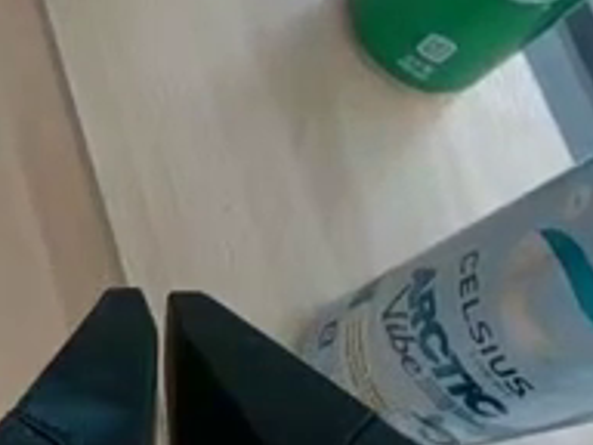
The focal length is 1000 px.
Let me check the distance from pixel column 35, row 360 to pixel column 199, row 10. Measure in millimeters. My estimate is 181 mm.
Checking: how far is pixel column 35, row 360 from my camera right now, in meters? Depth: 0.451 m.
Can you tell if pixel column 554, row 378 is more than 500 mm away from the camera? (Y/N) N
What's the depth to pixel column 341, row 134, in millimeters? 384 mm or so.
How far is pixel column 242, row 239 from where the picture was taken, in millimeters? It's about 352 mm away.
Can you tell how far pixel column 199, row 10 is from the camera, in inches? It's 14.8 in away.
